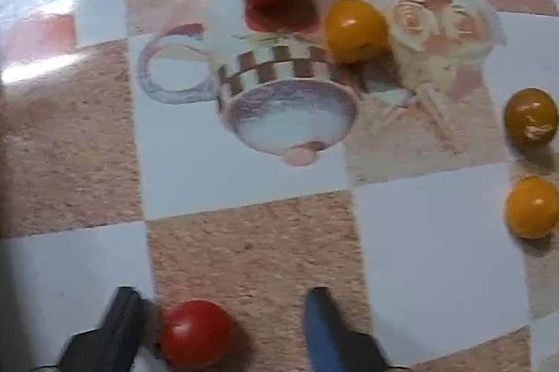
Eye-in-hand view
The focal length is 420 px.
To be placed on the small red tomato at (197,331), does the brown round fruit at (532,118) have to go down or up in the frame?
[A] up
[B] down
B
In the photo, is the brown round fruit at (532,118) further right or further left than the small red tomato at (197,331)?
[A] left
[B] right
B
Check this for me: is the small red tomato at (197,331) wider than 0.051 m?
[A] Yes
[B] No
B
